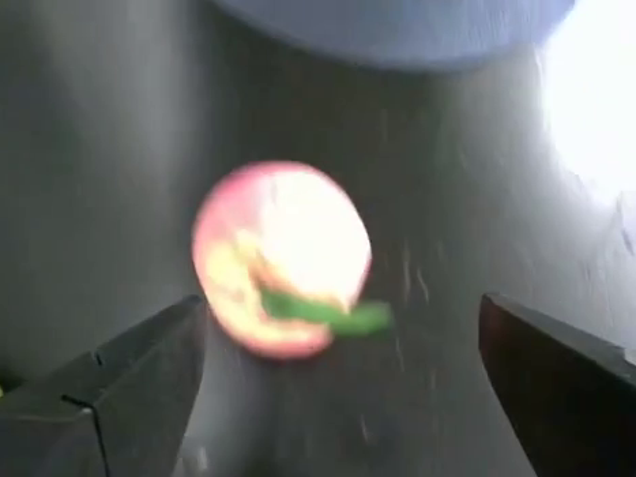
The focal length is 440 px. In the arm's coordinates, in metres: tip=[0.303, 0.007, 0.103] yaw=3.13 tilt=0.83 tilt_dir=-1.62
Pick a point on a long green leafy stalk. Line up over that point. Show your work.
Long green leafy stalk: pixel (288, 307)
Spot straight below the gripper: (324, 384)
Error right in the image: about -0.016 m
Error up in the image: about 0.019 m
Image right, in the arm's axes = (cos(yaw), sin(yaw)) = (cos(3.13), sin(3.13)) = (-1.000, 0.012)
Image up, in the arm's axes = (-sin(yaw), cos(yaw)) = (-0.012, -1.000)
Move = error right * image right + error up * image up = -0.016 * (-1.000, 0.012) + 0.019 * (-0.012, -1.000) = (0.016, -0.019) m
Target = tip + move = (0.303, 0.007) + (0.016, -0.019) = (0.319, -0.012) m
Distance to move = sqrt(0.016^2 + (-0.019)^2) = 0.025 m
Lined up before the move (within 0.02 m)? 0.025 >= 0.02, so no
